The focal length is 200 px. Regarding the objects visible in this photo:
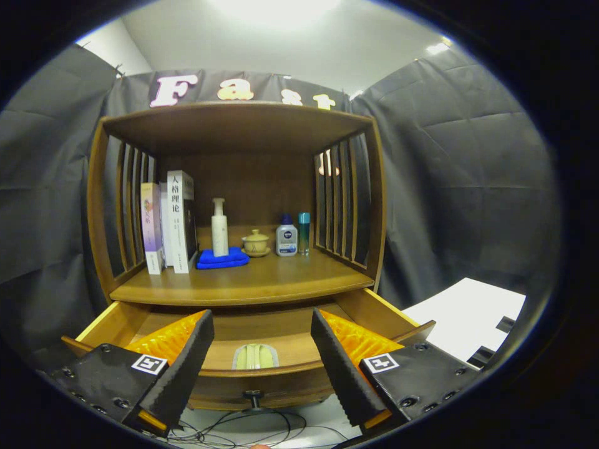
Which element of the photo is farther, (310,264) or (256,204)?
(256,204)

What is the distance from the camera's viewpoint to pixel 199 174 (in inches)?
22.83

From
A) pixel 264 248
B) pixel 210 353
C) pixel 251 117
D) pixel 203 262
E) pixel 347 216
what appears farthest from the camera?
pixel 264 248

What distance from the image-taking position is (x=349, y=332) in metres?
0.105

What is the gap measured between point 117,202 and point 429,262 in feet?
4.196

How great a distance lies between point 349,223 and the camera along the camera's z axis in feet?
1.704

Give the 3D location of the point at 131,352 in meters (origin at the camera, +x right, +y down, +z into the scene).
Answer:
(-0.072, 0.067, 0.049)

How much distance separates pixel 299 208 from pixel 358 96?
1.356 m

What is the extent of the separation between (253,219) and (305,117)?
40.8 centimetres

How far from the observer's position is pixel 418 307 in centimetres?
45.9

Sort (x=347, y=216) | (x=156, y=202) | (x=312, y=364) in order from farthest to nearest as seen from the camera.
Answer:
(x=347, y=216) > (x=156, y=202) > (x=312, y=364)

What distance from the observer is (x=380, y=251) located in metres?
0.388

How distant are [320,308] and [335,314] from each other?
4.7 centimetres

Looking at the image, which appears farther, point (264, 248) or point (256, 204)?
point (256, 204)

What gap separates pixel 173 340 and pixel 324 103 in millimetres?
1598

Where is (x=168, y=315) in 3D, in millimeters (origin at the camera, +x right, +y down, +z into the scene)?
(-307, 254, 373)

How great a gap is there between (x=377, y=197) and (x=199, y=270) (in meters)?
0.439

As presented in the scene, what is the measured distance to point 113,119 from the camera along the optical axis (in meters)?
0.206

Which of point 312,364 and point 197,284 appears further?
point 197,284

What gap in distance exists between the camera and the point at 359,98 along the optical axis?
50.30 inches

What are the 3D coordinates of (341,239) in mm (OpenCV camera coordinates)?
(114, 44, 543)

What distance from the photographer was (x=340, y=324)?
116 millimetres

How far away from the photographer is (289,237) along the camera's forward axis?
0.594 meters
